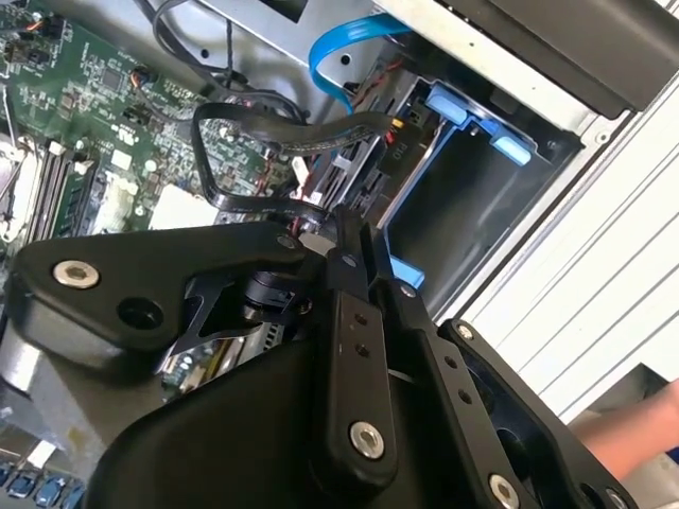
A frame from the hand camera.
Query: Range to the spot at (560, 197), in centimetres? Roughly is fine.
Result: 17 cm
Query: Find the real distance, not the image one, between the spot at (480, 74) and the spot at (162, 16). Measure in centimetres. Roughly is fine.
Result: 24 cm
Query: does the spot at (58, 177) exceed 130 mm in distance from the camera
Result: Yep
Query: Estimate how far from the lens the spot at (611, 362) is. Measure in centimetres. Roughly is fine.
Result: 41 cm
